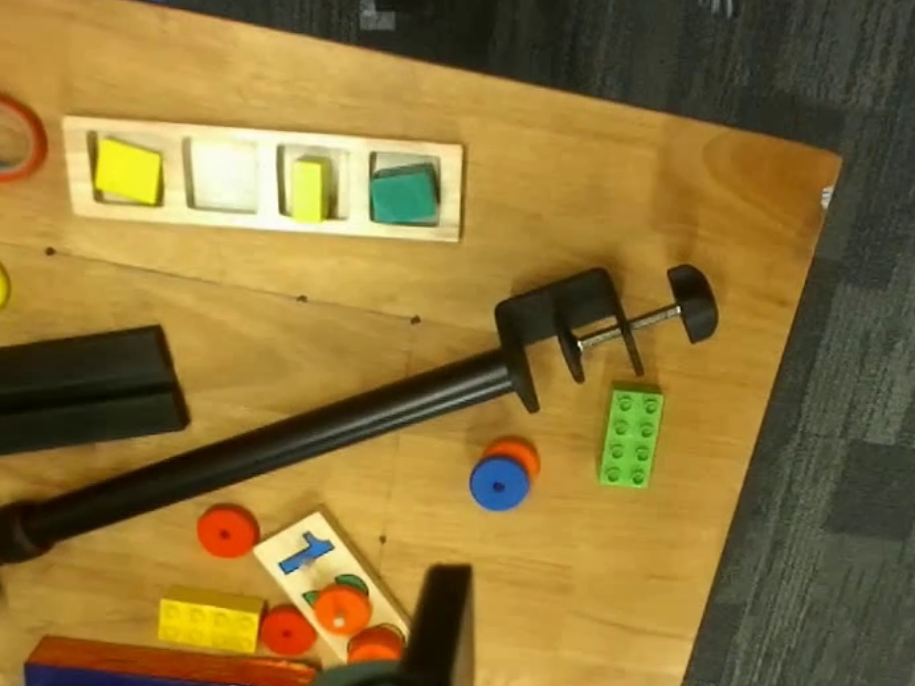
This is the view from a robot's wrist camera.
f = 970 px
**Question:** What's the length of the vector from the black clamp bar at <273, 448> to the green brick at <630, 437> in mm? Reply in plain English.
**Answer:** The distance is about 218 millimeters.

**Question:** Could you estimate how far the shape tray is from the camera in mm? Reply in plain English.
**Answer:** I'd estimate 556 millimeters.

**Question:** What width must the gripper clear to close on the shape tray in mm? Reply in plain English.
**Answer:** Best guess: 55 millimeters.

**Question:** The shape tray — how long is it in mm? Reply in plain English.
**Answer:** close to 221 millimeters

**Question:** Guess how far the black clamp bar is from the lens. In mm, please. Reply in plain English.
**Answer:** It's about 589 millimeters away.

